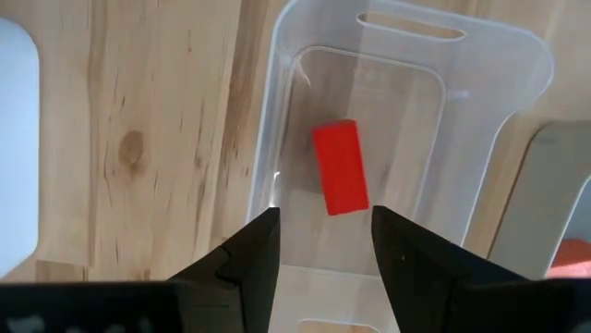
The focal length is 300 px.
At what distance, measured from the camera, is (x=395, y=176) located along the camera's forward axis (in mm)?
236

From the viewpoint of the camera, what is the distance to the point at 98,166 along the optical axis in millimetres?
220

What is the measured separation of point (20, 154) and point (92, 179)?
4.7 centimetres

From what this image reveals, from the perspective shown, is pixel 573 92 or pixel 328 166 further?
pixel 573 92

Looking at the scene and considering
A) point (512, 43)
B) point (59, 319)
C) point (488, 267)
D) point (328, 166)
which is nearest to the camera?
point (59, 319)

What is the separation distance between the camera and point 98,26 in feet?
0.66

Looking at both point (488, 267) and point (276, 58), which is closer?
point (488, 267)

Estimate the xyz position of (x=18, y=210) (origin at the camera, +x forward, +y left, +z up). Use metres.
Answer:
(0.219, 0.210, -0.032)

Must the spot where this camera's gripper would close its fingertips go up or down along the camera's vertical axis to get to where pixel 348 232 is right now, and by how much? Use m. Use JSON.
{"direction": "down", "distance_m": 0.035}

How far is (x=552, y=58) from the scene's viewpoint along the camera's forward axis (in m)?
0.22

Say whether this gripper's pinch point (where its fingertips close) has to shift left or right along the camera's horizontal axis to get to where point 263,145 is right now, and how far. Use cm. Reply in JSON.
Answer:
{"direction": "left", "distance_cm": 3.9}

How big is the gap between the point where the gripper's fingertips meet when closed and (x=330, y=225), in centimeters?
13.6

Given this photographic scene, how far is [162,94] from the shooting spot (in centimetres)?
21.2

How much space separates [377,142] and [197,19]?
0.511 feet

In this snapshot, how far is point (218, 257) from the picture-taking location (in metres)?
0.07

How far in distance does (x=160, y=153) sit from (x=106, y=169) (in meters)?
0.04

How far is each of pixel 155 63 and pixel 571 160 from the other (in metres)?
0.29

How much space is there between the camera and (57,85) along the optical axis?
8.15 inches

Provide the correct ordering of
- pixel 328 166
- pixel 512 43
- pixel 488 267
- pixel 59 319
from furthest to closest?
pixel 512 43, pixel 328 166, pixel 488 267, pixel 59 319

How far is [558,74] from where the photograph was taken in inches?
8.92

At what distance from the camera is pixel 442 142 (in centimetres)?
23.2

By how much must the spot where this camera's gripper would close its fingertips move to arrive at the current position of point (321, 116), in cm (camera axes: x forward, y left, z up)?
(11.3, -0.5, 5.6)

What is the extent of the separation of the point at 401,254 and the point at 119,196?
0.720ft

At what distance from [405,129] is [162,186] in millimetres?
190

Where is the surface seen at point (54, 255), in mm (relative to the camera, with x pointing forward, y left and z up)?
(232, 194, -69)

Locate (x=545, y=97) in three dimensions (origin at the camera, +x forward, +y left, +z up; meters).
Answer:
(0.230, -0.190, 0.054)
